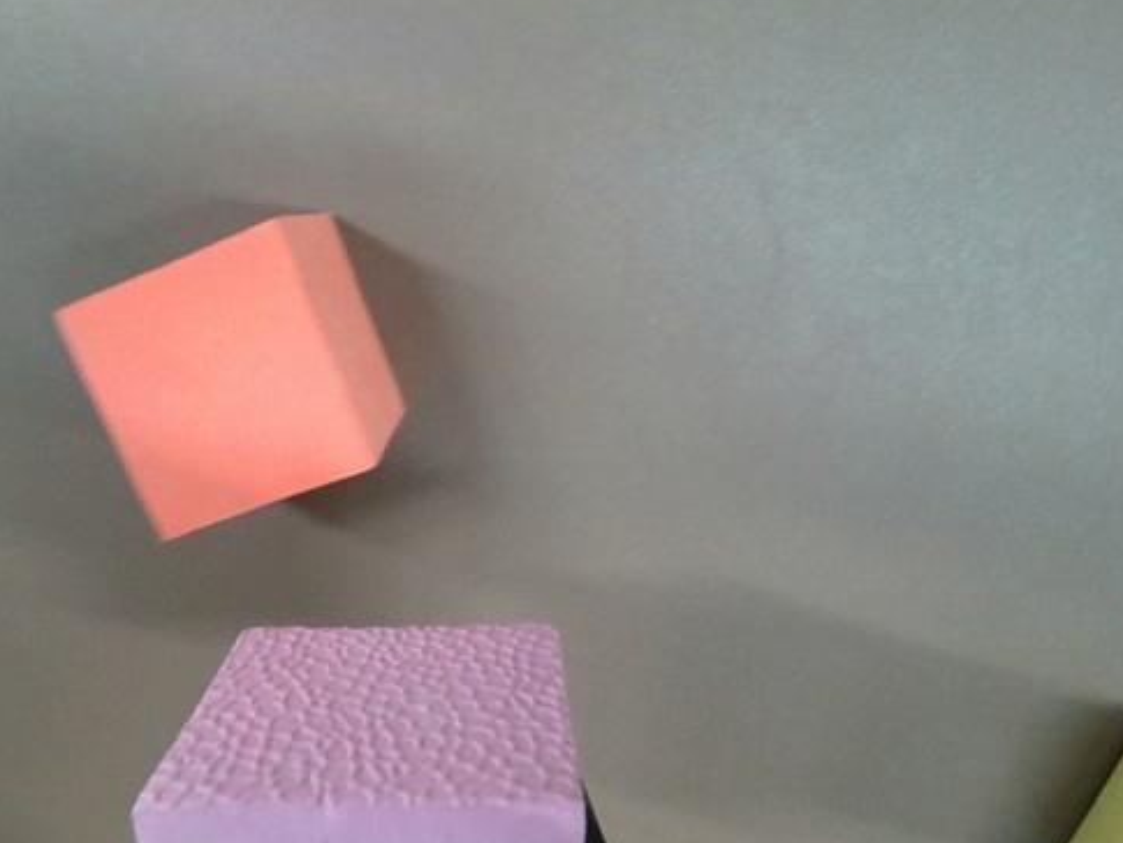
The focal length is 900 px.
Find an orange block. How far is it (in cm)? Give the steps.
Pixel: (237, 371)
Edges: (188, 254), (288, 493)
Size in the image = sqrt((288 - 188)^2 + (493 - 254)^2) = 259 px
True size ≈ 6.0 cm
Distance from the camera = focal length * true size / size in the image = 900 * 6.0 / 259 = 20.8 cm
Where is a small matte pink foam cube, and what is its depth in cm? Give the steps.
Pixel: (360, 818)
Edges: (137, 834), (584, 829)
Size in the image = sqrt((584 - 137)^2 + (834 - 829)^2) = 447 px
True size ≈ 6.0 cm
Distance from the camera = focal length * true size / size in the image = 900 * 6.0 / 447 = 12.1 cm
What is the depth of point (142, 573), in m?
0.29
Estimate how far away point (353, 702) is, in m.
0.14
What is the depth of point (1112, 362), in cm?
24.7
